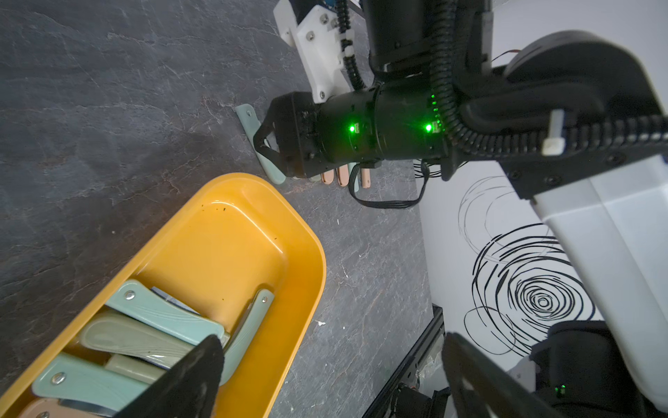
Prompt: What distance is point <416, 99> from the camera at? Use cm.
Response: 14.9 cm

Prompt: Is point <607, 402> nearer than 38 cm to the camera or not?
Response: yes

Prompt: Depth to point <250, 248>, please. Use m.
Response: 0.273 m

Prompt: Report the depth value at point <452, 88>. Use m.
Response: 0.133 m

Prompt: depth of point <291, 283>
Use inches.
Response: 11.2 in

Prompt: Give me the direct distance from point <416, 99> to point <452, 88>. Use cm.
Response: 2.2 cm

